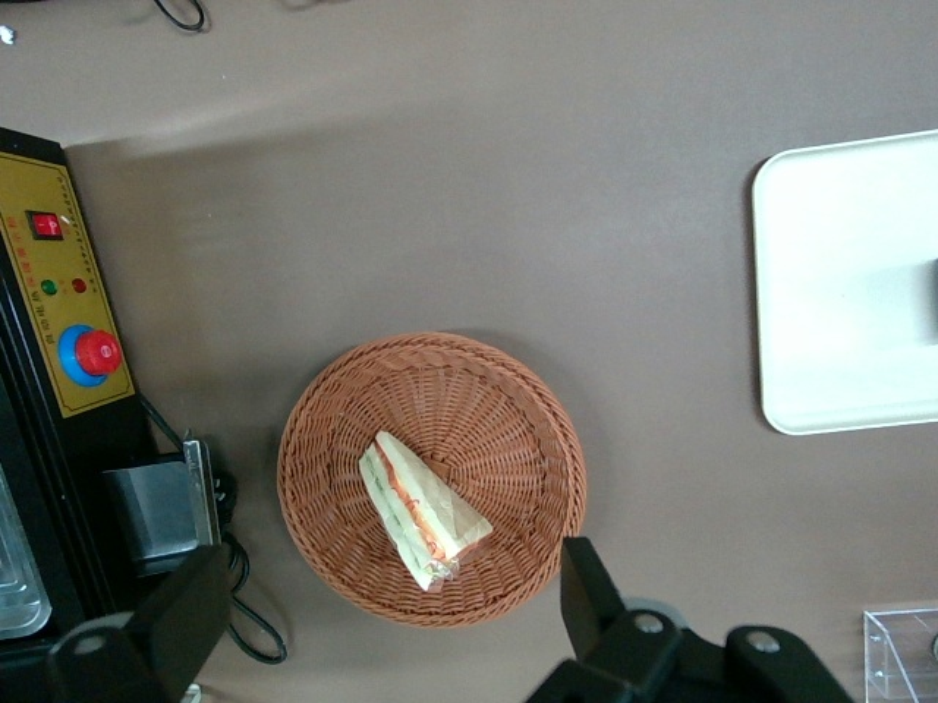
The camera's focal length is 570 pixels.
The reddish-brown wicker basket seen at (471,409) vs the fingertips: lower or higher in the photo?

Higher.

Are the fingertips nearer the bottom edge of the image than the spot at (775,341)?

Yes.

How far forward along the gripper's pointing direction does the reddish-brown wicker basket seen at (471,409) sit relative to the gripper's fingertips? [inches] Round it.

15 inches.

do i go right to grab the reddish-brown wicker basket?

Yes.

